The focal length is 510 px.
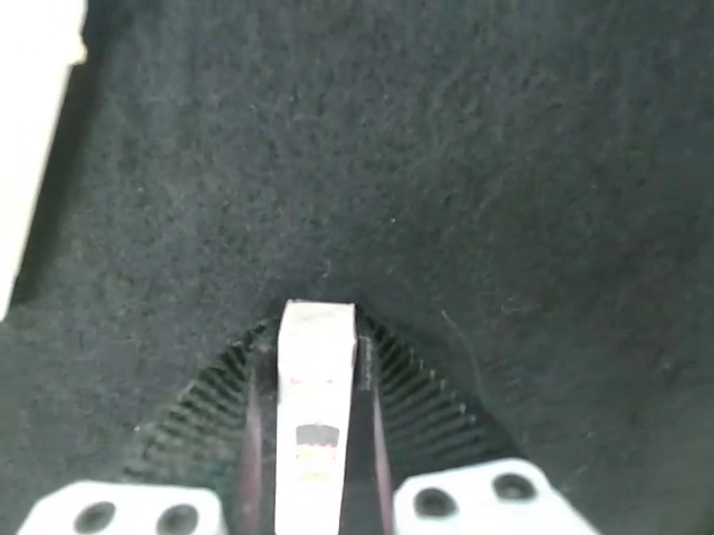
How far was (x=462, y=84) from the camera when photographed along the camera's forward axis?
95 millimetres

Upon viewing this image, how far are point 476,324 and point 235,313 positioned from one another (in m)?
0.055

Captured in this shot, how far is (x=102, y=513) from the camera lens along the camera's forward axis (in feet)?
0.243

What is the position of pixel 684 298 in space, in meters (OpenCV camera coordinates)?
(0.075, 0.008, 0.114)

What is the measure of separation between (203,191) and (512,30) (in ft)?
0.216

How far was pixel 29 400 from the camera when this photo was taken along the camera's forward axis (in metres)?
0.124

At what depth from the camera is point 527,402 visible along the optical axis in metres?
0.126

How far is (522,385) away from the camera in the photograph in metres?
0.124

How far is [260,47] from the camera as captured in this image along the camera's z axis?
0.092 m

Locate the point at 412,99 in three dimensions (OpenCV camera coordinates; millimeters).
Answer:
(12, -30, 96)

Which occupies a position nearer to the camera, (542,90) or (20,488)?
(542,90)

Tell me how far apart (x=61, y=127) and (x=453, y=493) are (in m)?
0.095

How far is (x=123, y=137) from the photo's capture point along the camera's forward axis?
0.098 m

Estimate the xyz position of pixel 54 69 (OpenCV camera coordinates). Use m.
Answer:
(-0.050, -0.032, 0.086)

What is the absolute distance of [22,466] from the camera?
0.133 metres

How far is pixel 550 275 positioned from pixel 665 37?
5.0cm

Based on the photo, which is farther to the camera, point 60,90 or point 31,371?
point 31,371

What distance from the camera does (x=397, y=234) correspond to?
0.352 ft

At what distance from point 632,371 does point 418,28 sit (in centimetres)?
9.4
